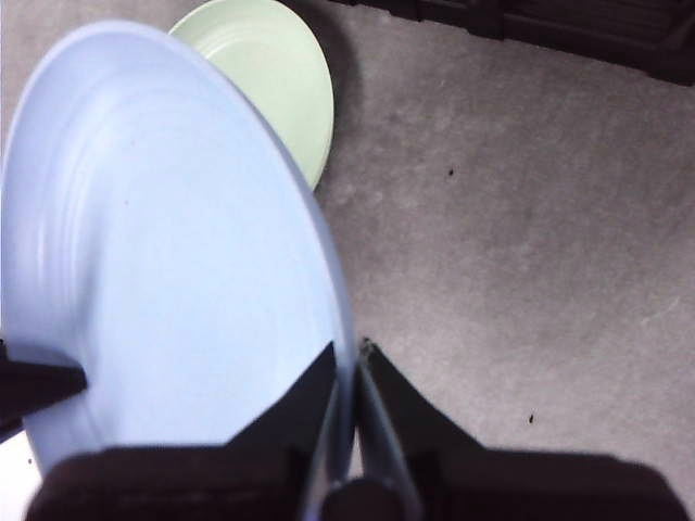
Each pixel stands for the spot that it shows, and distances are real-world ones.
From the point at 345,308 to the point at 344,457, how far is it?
0.035 metres

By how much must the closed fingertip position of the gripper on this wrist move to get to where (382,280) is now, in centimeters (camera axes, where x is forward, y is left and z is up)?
(21.8, -1.9, 1.0)

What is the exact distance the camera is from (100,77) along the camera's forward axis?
0.175 meters

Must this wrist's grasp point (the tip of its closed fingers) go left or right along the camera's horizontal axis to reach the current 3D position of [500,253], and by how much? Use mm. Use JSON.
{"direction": "right", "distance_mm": 93}

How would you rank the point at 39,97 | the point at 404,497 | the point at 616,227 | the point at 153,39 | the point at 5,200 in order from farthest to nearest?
1. the point at 616,227
2. the point at 5,200
3. the point at 39,97
4. the point at 153,39
5. the point at 404,497

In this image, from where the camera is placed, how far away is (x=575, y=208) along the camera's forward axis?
0.981ft

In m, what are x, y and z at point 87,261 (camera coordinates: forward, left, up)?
(0.216, 0.118, -0.001)

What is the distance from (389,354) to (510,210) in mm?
130

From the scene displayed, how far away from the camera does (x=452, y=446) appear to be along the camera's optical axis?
3.18 inches

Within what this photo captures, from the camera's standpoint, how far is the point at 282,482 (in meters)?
0.053

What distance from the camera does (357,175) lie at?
1.187ft

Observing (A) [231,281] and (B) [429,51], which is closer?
(A) [231,281]

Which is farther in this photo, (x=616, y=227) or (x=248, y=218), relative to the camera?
(x=616, y=227)

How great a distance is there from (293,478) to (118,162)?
168mm

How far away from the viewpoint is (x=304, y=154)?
37.5 centimetres

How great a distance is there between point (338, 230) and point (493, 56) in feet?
0.520

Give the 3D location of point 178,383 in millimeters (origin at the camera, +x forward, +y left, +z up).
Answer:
(197, 71, -50)

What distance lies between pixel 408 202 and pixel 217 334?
199mm

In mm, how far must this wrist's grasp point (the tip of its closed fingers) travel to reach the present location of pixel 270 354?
42

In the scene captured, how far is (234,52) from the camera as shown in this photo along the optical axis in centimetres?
41.0

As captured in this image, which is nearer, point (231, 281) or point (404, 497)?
point (404, 497)

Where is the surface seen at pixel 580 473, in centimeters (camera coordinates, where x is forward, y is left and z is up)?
(5.6, -2.6, -2.5)

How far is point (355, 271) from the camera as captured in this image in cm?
36.2

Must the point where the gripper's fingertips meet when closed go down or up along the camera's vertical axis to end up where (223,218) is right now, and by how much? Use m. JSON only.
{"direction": "up", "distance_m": 0.039}

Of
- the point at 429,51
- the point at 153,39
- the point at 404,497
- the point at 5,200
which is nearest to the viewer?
the point at 404,497

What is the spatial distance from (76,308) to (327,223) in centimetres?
19.0

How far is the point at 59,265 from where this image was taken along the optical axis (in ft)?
0.726
